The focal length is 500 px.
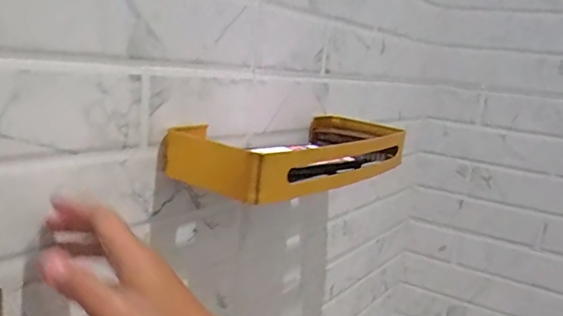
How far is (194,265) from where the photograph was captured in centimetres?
54.0

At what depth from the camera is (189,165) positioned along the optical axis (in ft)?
1.431

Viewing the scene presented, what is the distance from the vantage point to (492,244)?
102.5 cm

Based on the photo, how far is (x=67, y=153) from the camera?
0.393 metres

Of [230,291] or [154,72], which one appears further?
[230,291]

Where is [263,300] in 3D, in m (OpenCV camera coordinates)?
(-0.024, 0.191, 0.668)

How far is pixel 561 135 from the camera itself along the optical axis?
96.5 centimetres

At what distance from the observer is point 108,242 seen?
1.106ft

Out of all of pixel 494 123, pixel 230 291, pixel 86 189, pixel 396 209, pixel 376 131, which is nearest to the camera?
pixel 86 189

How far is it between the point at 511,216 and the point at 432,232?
0.163 m

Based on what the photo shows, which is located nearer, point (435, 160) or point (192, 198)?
point (192, 198)

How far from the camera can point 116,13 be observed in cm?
40.0

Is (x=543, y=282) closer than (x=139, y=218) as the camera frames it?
No

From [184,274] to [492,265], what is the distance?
2.451 feet

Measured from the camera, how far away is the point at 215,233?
0.554 meters

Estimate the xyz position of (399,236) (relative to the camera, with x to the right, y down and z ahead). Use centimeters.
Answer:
(26.2, 17.3, 110.6)

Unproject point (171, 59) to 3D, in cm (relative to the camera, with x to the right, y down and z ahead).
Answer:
(-10.1, -9.1, 46.1)

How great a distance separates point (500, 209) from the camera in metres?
1.022

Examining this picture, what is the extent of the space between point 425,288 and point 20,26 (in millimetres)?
977

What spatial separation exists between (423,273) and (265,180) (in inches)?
30.86

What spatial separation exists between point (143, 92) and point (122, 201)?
99 mm

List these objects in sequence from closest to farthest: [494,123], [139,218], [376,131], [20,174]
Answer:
1. [20,174]
2. [139,218]
3. [376,131]
4. [494,123]

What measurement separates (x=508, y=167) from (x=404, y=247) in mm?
277
